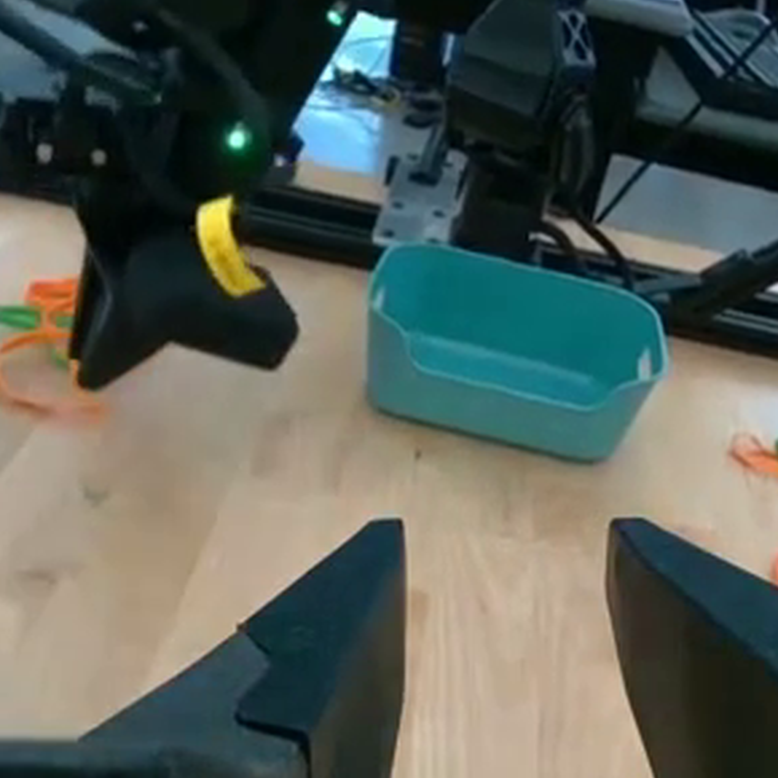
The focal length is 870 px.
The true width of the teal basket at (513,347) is 14 cm.
